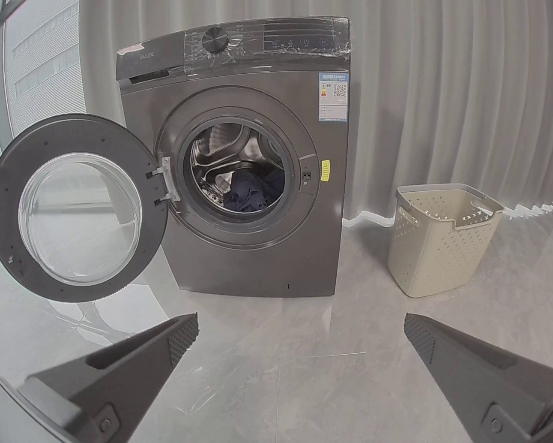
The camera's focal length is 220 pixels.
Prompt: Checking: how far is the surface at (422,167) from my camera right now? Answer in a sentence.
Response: It's 1.014 m away.

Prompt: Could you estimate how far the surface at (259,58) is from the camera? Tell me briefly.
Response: Depth: 0.405 m.

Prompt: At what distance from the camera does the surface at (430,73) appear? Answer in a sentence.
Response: It's about 0.779 m away.

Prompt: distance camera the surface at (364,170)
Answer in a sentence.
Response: The depth is 1.089 m.

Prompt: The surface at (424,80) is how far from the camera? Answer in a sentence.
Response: It's about 0.807 m away.

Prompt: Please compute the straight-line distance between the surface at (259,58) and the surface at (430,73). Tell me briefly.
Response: Close to 0.930 m.

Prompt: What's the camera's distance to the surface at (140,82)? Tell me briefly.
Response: Roughly 0.451 m from the viewpoint.

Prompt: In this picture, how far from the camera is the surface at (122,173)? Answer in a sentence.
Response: The camera is 0.466 m from the surface at (122,173).

